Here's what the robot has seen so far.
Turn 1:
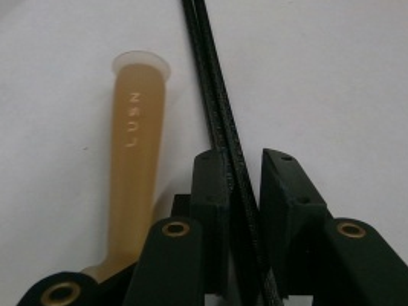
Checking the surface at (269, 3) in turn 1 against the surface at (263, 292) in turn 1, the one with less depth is the surface at (263, 292) in turn 1.
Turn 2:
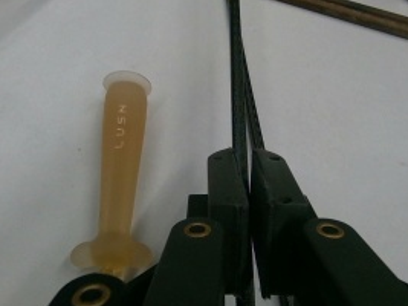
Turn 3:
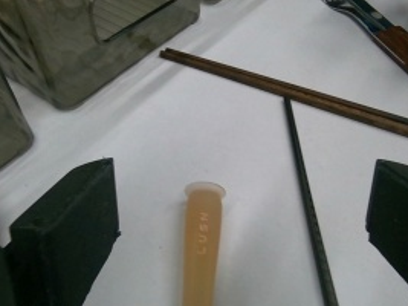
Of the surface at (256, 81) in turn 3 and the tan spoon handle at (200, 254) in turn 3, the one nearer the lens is the tan spoon handle at (200, 254) in turn 3.
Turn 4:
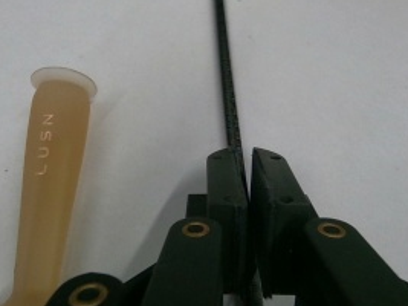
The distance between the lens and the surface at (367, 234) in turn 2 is 13.7 cm.
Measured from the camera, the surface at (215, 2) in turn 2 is 19.5 cm away.
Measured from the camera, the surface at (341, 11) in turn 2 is 19.6 cm away.
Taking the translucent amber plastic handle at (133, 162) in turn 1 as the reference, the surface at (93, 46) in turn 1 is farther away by 3.9 cm.
